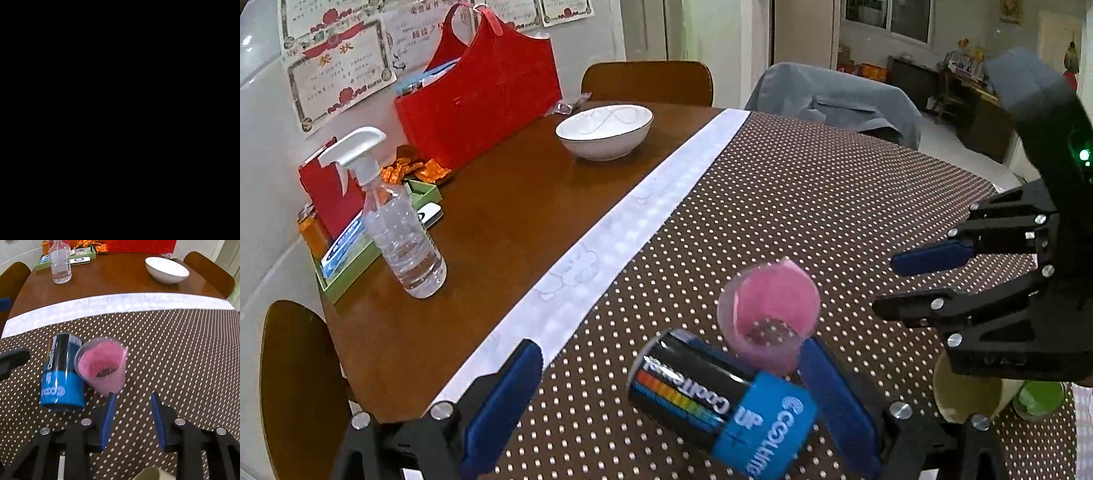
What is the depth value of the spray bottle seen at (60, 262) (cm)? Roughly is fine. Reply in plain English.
The spray bottle seen at (60, 262) has a depth from the camera of 33 cm.
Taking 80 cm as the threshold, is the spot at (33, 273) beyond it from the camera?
no
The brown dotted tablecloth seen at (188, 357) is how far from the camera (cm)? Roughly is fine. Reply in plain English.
The brown dotted tablecloth seen at (188, 357) is at a depth of 27 cm.
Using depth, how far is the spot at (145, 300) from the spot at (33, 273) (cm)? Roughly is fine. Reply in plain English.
The spot at (145, 300) and the spot at (33, 273) are 53 cm apart.
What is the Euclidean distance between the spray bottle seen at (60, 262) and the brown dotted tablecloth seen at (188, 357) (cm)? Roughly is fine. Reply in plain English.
Taking depth into account, the spray bottle seen at (60, 262) and the brown dotted tablecloth seen at (188, 357) are 45 cm apart.
